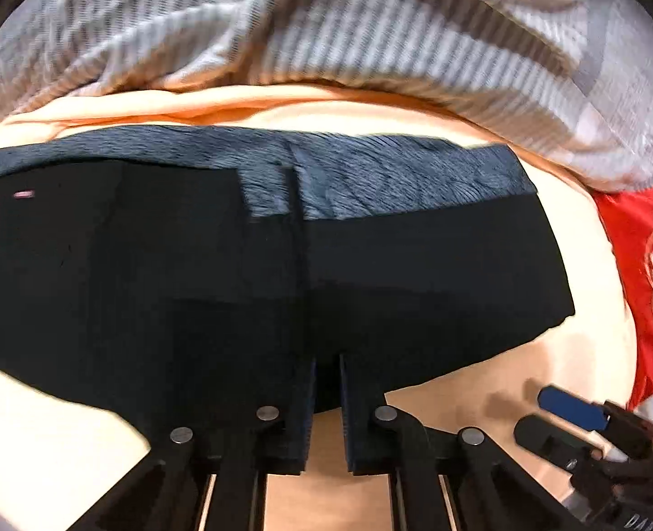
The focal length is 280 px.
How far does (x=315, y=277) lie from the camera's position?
14.3 cm

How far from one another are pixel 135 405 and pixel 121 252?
0.300 ft

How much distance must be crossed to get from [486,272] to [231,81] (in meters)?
0.27

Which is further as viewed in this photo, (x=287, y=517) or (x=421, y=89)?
(x=421, y=89)

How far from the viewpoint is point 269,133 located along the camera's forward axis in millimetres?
193

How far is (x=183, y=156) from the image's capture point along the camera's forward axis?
0.557ft

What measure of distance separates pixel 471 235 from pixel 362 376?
0.13 meters

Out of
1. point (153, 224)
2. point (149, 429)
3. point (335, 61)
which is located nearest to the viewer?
point (149, 429)

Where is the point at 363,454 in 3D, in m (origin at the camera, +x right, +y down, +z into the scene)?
(0.010, 0.050, 0.062)

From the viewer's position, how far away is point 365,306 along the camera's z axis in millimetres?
141

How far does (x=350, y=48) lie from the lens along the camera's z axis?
17.9cm

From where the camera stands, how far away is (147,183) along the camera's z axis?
158 mm

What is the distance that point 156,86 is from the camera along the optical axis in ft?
0.61

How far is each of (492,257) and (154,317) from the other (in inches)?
8.43

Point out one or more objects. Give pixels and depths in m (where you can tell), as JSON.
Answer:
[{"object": "red patterned cloth", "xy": [643, 272]}, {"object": "peach bed sheet", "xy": [329, 514], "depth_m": 0.127}, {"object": "black pants", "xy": [235, 272], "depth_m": 0.141}]

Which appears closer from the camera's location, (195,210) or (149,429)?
(149,429)

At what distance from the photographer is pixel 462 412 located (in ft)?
0.52

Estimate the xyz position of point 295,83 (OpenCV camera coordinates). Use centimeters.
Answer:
(-2.8, -17.2, 22.0)
